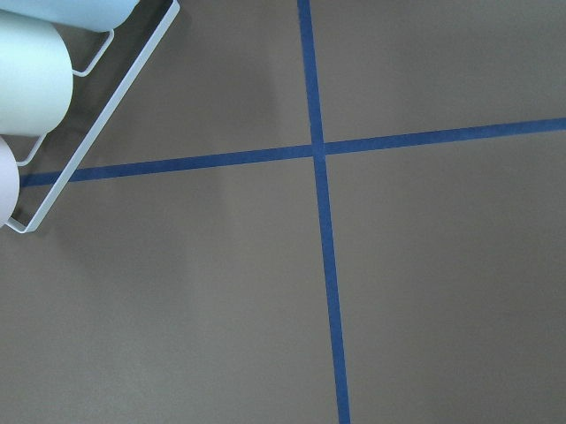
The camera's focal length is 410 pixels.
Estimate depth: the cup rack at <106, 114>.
12.9 in

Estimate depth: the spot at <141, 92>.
13.1 in

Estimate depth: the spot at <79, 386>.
13.8 in

